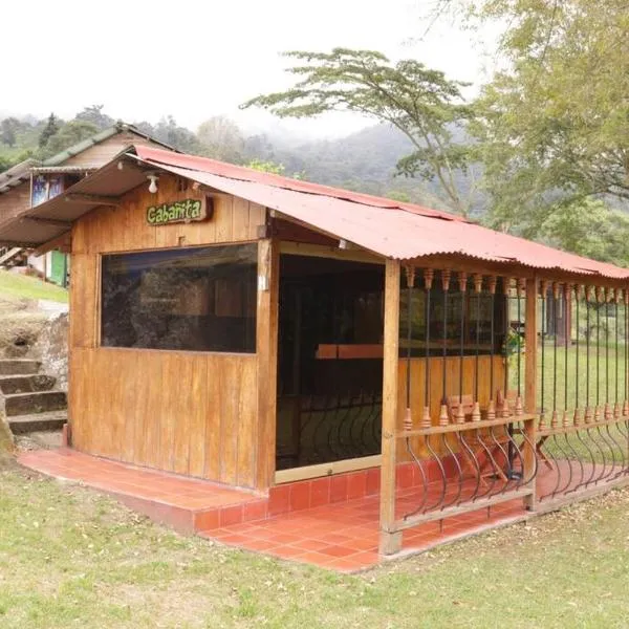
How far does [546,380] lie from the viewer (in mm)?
17094

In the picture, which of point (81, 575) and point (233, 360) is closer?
point (81, 575)

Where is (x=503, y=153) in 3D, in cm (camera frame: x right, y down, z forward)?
(437, -372, 1858)

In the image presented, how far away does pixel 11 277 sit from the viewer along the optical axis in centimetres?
1909

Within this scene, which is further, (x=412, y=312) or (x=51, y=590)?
(x=412, y=312)

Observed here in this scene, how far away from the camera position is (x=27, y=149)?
40.2 meters

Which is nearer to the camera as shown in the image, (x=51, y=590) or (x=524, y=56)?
(x=51, y=590)

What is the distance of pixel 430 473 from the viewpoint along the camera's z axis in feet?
26.3

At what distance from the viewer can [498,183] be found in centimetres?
1953

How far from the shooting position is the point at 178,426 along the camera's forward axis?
7.05 m

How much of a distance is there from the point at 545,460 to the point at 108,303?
4.64 m

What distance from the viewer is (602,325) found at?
25516 mm

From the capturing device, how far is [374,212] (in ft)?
23.3

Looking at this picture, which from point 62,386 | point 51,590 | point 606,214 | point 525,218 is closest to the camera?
point 51,590

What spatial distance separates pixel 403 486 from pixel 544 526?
5.04 ft

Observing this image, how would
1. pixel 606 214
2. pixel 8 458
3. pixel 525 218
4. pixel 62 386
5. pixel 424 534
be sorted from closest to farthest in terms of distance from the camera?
pixel 424 534
pixel 8 458
pixel 62 386
pixel 525 218
pixel 606 214

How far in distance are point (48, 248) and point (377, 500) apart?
4465 mm

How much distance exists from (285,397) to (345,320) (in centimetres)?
102

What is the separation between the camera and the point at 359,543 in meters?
5.65

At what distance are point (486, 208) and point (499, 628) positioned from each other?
1892cm

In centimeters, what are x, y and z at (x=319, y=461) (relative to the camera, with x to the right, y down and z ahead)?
(4, 131, 716)

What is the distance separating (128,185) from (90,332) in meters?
1.59

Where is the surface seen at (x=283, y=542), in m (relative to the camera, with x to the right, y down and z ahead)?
(-0.21, 1.59, 5.59)
